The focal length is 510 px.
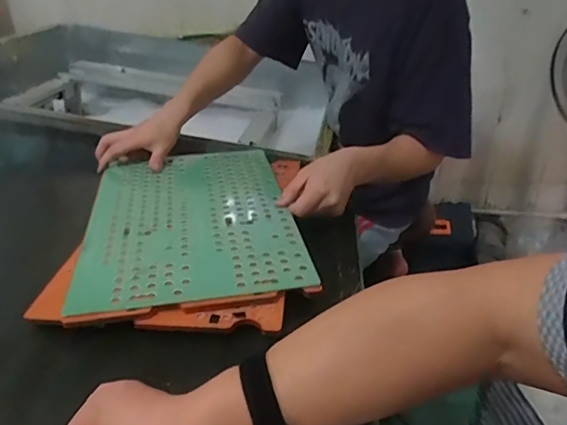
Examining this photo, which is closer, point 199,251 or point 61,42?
point 199,251

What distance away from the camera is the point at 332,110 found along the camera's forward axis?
3.434 feet

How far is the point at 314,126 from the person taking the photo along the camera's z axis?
1.578m

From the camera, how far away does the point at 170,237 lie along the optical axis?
25.81 inches

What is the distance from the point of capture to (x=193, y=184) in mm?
801

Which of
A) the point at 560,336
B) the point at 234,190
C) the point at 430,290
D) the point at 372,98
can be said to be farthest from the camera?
the point at 372,98

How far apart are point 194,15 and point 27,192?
787mm

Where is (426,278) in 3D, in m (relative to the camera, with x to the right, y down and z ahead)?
(0.093, 0.043, 0.329)

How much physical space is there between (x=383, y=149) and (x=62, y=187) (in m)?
0.775

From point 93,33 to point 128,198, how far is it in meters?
1.102

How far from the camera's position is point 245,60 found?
1010 mm

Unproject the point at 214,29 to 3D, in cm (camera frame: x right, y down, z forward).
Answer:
(-21.8, -57.8, 160.4)

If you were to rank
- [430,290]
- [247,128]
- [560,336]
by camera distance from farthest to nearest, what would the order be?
[247,128] > [430,290] > [560,336]

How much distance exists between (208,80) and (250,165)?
254 millimetres

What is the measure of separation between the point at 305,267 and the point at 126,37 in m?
1.374

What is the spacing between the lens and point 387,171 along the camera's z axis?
31.81 inches

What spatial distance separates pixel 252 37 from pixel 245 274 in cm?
65.1

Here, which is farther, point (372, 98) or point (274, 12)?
point (274, 12)

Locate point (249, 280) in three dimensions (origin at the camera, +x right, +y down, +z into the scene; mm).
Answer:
(-39, 78, 575)

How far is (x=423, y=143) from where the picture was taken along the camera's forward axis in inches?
31.87

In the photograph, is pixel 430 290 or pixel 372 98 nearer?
pixel 430 290

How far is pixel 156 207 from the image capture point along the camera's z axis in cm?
73.3

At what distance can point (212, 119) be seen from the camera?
151.7 cm
